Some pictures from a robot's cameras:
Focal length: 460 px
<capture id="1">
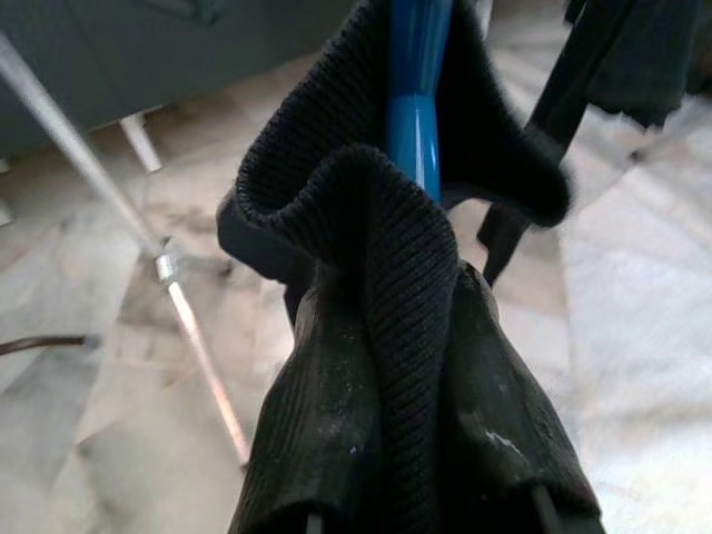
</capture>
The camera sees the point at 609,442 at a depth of 73 cm.
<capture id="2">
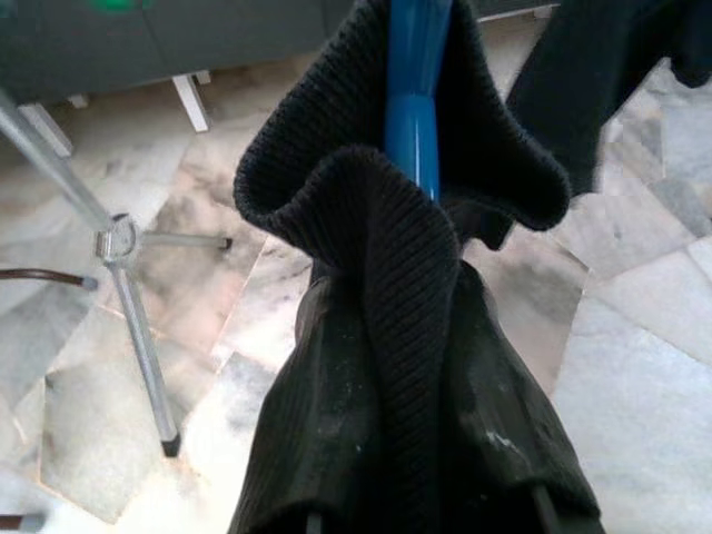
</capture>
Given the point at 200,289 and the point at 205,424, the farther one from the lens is the point at 200,289.
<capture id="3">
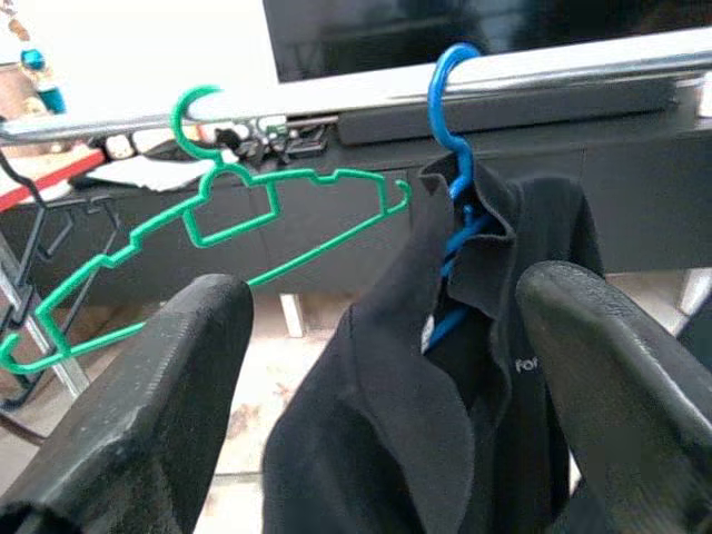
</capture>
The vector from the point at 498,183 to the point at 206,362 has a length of 23 cm.
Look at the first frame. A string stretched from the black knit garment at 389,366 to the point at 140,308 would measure 100 cm.
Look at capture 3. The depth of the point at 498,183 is 26 cm.
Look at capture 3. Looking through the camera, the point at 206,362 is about 7 cm away.
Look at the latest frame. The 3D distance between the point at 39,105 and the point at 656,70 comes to 144 cm.
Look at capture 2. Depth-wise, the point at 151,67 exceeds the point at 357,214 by 94 cm.
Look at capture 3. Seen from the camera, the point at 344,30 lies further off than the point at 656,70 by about 83 cm.
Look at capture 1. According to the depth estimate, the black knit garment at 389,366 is 6 cm from the camera.
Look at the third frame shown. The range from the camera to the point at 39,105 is 118 cm.
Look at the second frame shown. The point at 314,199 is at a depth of 7 cm.
